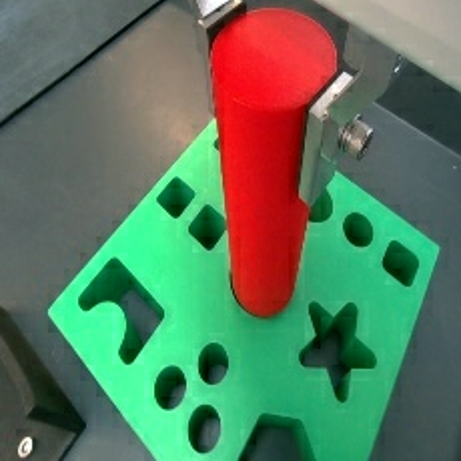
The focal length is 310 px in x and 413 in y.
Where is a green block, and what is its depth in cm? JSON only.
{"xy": [363, 277], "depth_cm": 25.5}
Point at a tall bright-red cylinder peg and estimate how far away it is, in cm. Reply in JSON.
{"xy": [267, 65], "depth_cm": 12.1}
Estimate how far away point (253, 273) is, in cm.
18.6
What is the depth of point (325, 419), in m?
0.209
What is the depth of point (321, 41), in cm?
12.7
